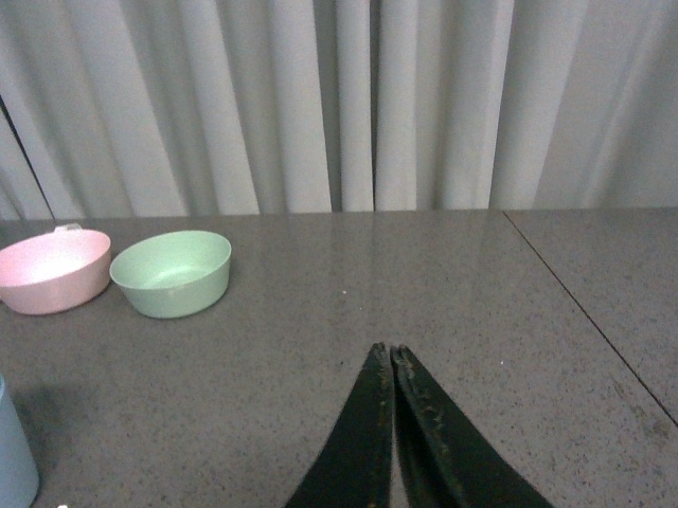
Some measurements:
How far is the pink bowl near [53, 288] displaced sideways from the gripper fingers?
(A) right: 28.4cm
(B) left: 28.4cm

B

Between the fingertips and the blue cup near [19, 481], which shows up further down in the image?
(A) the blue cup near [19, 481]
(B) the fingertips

A

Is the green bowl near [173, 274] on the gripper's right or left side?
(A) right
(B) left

B

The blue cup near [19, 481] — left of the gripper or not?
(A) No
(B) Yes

B

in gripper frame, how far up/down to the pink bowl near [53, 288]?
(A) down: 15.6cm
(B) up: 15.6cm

A

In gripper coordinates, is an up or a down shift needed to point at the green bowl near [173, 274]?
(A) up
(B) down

B

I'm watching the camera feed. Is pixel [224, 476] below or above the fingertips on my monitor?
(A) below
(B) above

A

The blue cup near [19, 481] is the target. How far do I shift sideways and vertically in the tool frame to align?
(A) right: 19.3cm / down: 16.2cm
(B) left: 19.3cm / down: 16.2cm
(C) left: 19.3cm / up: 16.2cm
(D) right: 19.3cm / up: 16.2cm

B

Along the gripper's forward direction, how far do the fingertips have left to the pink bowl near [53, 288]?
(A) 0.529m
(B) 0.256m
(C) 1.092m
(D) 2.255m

B

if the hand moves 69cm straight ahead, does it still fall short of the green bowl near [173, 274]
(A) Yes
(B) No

B

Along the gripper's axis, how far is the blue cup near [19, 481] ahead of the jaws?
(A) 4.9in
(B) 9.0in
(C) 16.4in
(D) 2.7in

D

